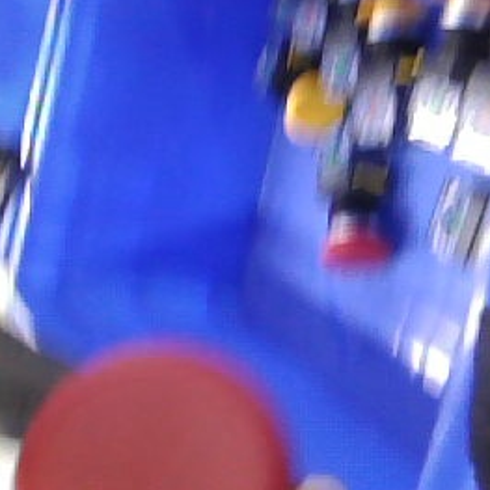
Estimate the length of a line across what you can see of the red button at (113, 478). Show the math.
Physical size ≈ 3.5 cm
Opposite edges: (17, 478), (289, 478)
Apparent size = 289 - 17 = 272 px
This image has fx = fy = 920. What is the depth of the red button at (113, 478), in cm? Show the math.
Distance from the camera = focal length · physical size / apparent size = 920 · 3.5 / 272 = 11.8 cm
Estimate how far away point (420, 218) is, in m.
0.466
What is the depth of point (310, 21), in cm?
54.2
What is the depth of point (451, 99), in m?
0.423
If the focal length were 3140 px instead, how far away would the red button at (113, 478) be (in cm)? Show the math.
Distance from the camera = focal length · physical size / apparent size = 3140 · 3.5 / 272 = 40.4 cm
